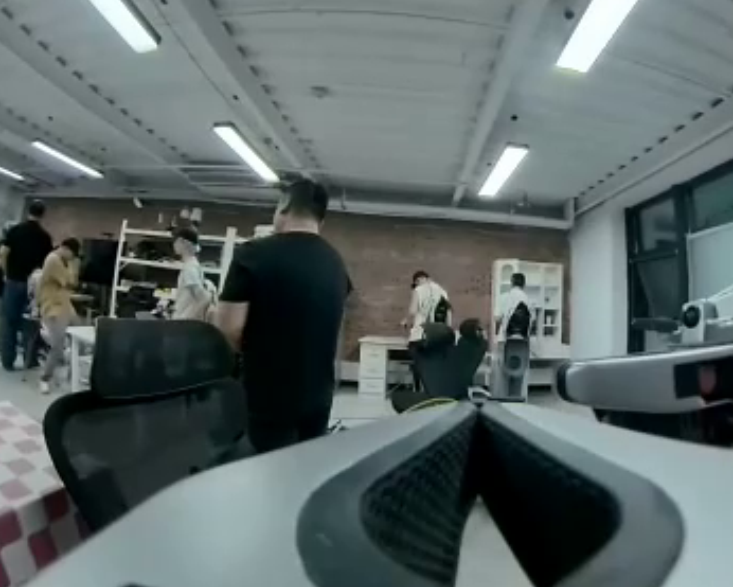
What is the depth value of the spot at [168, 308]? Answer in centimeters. roughly 437.9 cm
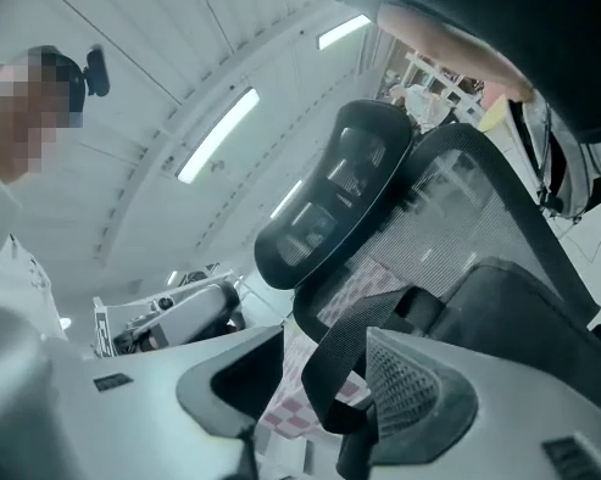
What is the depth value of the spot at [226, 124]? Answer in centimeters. roughly 164.1 cm
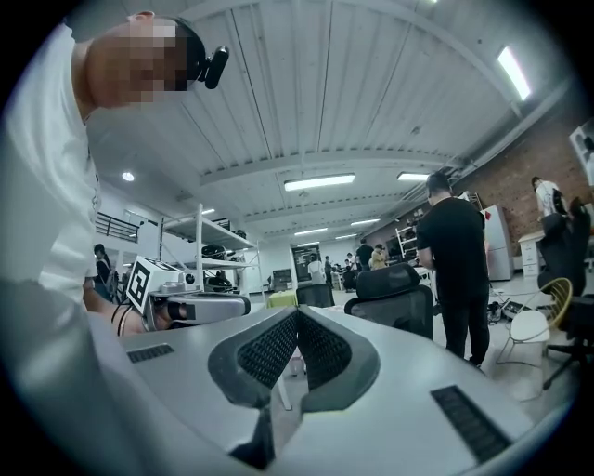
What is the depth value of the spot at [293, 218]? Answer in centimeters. roughly 423.6 cm
